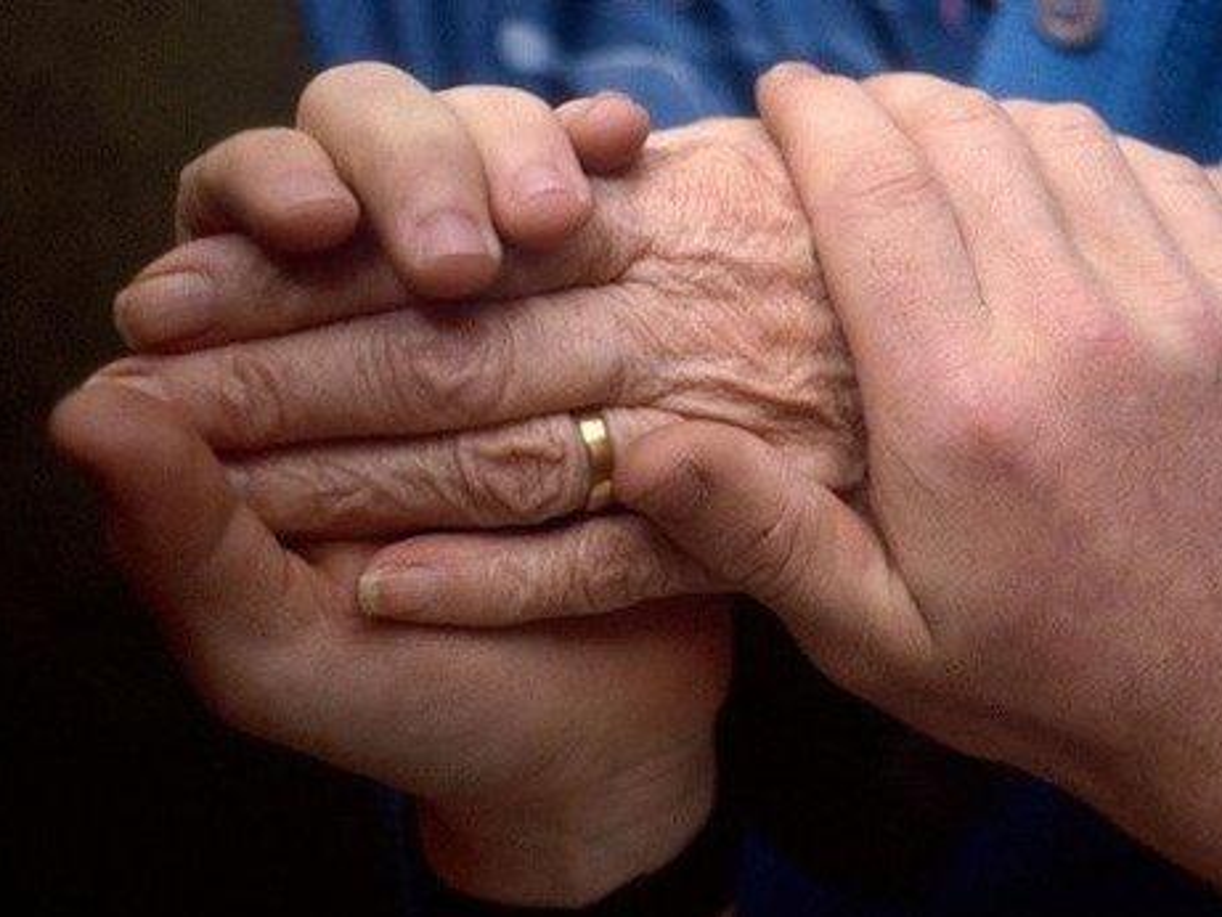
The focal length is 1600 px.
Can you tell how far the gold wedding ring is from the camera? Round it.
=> The depth is 30 centimeters.
